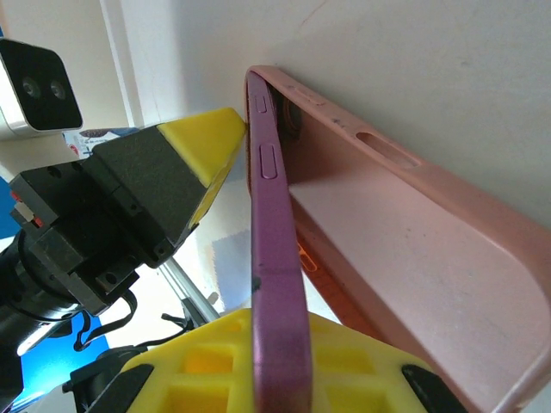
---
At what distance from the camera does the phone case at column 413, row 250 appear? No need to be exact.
105mm.
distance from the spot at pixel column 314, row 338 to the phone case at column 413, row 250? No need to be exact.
49mm.
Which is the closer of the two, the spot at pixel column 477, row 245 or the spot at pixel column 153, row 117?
The spot at pixel column 477, row 245.
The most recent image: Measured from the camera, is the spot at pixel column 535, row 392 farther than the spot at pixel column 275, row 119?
No.
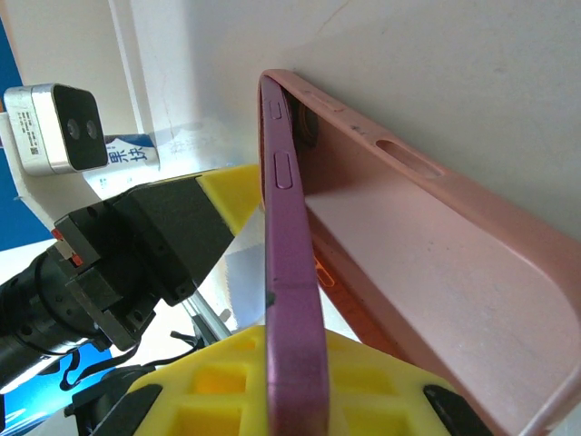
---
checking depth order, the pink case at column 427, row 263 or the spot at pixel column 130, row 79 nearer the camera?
The pink case at column 427, row 263.
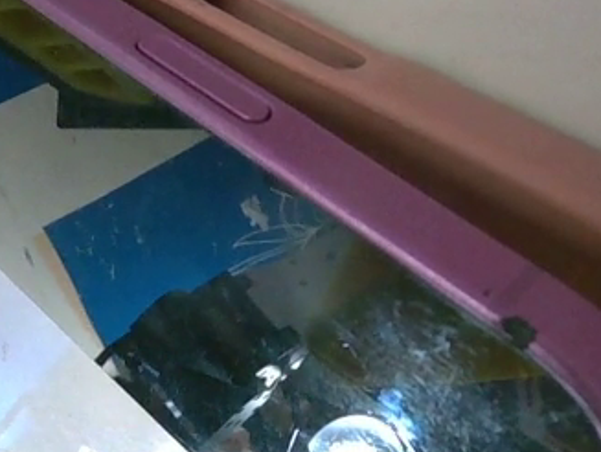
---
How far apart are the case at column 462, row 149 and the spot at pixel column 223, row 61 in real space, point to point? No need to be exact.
29mm.
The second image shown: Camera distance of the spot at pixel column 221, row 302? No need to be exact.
373mm.
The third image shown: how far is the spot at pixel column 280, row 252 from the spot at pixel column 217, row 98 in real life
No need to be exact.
16mm.
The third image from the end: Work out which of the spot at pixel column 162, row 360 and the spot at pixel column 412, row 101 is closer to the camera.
The spot at pixel column 162, row 360.
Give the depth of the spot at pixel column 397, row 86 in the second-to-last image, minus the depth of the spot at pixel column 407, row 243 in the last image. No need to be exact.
50mm.
